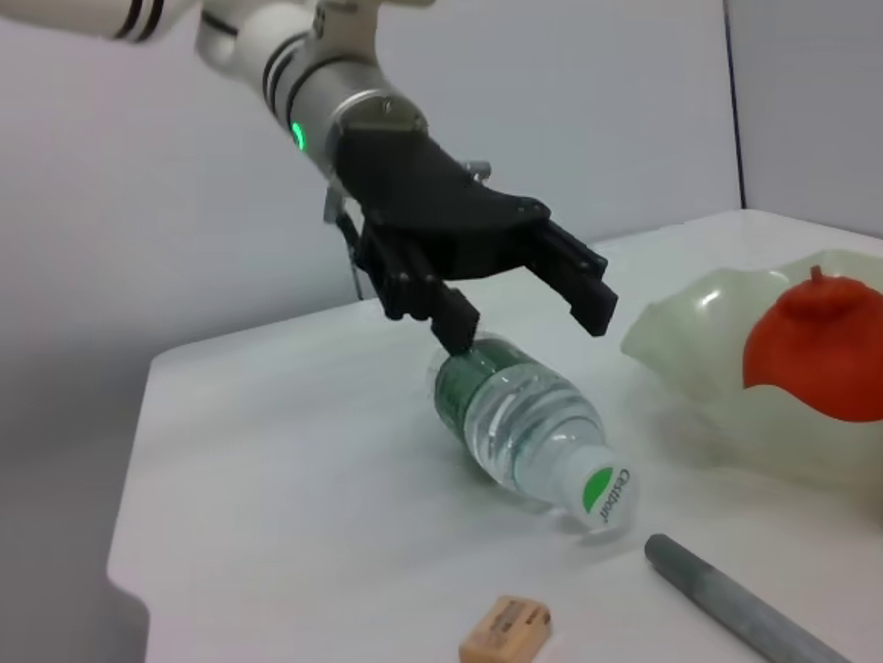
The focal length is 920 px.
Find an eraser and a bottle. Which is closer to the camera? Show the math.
Eraser: at (514, 630), depth ≈ 33.8 cm
Bottle: at (521, 419), depth ≈ 42.7 cm
Compare the depths: 33.8 < 42.7
Closer: eraser
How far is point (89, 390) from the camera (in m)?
0.832
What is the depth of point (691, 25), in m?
0.895
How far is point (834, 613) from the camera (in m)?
0.335
